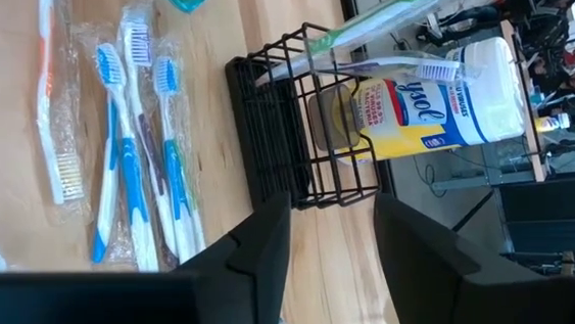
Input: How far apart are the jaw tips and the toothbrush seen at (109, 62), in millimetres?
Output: 193
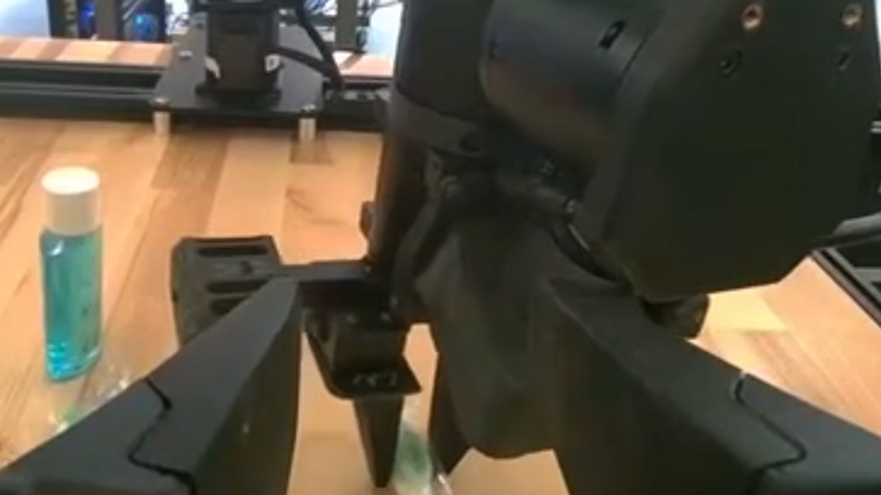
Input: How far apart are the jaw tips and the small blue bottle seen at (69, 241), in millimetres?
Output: 240
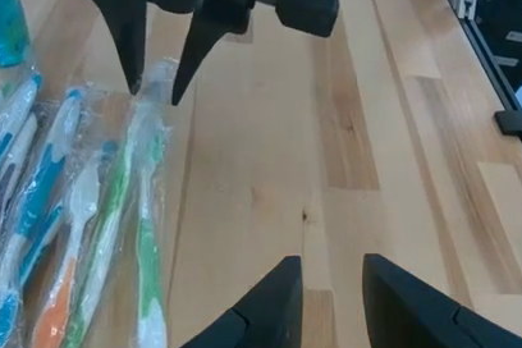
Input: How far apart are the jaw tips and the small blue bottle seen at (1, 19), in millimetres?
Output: 288
